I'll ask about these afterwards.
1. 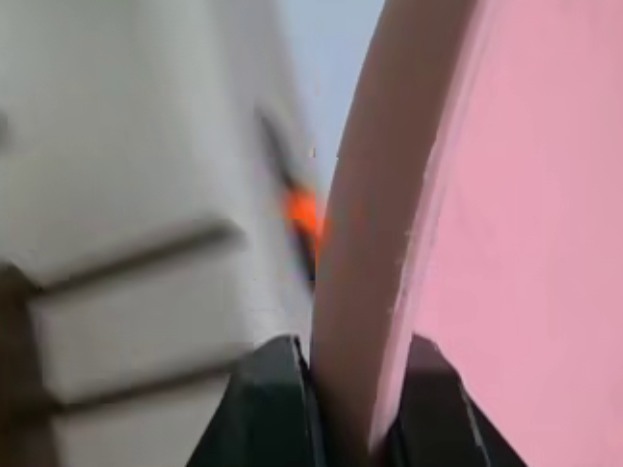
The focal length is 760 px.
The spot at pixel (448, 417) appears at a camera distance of 7 cm.
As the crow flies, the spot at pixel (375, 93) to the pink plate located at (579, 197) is 10 cm.
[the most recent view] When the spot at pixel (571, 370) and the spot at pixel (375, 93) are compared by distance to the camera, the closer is the spot at pixel (375, 93).
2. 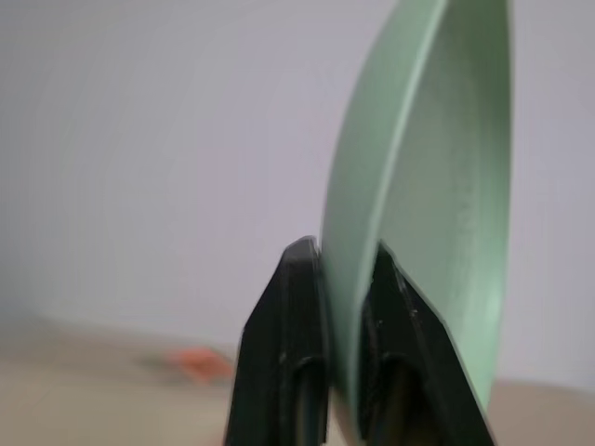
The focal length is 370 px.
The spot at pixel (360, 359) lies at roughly 6 cm from the camera.
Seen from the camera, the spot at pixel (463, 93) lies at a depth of 15 cm.
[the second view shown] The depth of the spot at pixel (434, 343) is 6 cm.
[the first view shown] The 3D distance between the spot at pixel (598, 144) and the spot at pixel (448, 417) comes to 12 cm.
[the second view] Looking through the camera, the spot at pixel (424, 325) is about 6 cm away.
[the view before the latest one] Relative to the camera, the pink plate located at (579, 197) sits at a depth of 17 cm.
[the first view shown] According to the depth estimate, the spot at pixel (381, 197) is 7 cm from the camera.
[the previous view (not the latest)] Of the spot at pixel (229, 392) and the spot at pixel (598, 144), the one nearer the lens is the spot at pixel (229, 392).
